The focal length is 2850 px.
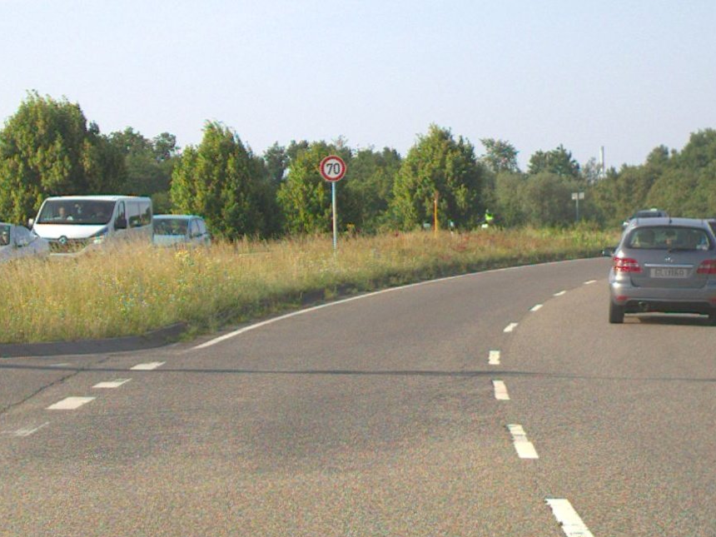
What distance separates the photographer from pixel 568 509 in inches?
600

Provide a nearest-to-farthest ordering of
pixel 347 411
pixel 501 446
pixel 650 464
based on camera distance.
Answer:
1. pixel 650 464
2. pixel 501 446
3. pixel 347 411

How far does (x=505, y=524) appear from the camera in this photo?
14.4 metres

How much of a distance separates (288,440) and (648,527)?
562cm

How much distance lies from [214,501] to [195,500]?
0.10 metres

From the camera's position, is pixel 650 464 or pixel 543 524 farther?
pixel 650 464

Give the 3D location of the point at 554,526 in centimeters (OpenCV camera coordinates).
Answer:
(98, 129, 1432)

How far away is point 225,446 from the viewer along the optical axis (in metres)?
19.0

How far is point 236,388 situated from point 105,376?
1909mm

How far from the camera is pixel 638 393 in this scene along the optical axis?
83.6 ft

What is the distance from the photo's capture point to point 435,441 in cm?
1969

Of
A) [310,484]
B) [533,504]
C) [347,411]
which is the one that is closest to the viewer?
[533,504]

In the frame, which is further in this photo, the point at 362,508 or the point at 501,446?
the point at 501,446

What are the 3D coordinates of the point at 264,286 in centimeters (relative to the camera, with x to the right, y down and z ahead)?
(-151, 29, 4613)

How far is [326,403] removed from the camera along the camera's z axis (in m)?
23.8

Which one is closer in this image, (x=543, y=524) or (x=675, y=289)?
(x=543, y=524)

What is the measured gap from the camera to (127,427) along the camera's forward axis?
20.5 metres

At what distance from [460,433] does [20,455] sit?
3.71 meters

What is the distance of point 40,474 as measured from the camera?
16.9m

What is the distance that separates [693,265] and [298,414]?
20.3 meters

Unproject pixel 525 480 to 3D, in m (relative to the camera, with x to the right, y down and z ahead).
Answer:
(0.99, 1.24, 16.78)

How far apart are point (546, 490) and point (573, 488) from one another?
25 cm

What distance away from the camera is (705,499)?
15.8 meters
